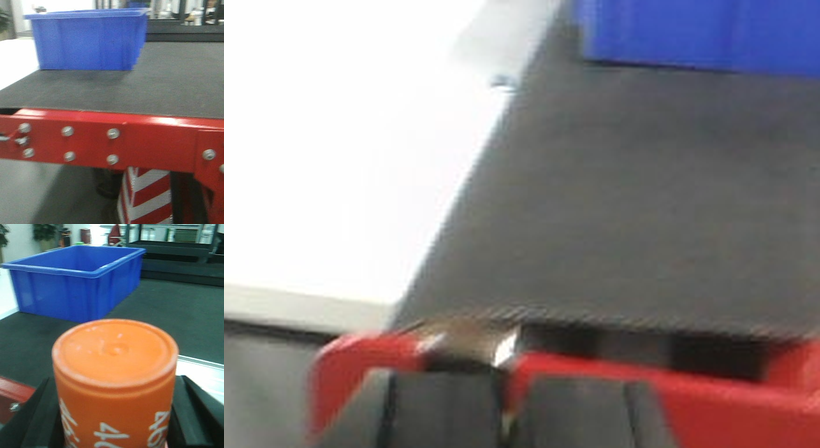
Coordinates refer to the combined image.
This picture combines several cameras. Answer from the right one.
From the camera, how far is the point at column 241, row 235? 537 mm
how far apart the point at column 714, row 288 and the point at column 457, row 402 338 mm
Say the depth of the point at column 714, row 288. 447 mm
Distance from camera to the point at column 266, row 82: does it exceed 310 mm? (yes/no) yes
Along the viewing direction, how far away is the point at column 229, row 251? 522 mm
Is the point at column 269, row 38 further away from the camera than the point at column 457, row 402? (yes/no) yes
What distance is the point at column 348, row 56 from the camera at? 764 mm
